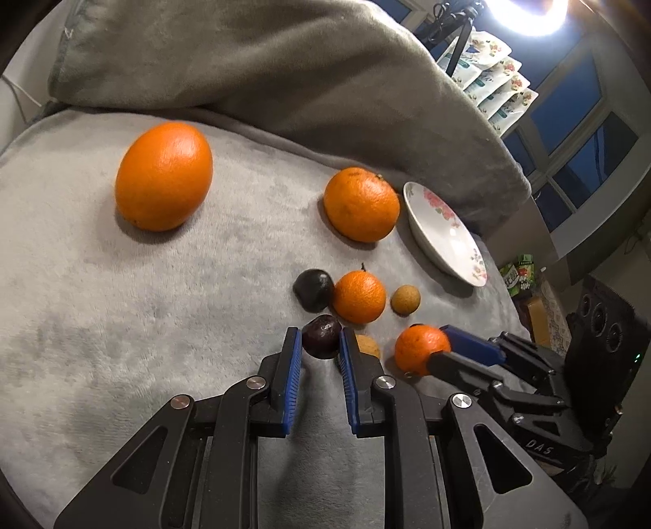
- How far is the dark plum located at (322,335) from the blanket located at (122,326)? A rough figure will do. Tell me briefly.
- Estimated: 0.10 metres.
- How far is the point at (235,81) from the point at (360,260)? A rough figure will do. Tell me briefly.
- Estimated: 0.21 metres.
- How far is the point at (467,233) from the point at (338,127)? A rough figure will do. Tell me briefly.
- Estimated: 0.27 metres.
- How far is the point at (248,213) from the point at (324,101)? A rough figure will do. Tell me briefly.
- Estimated: 0.17 metres.
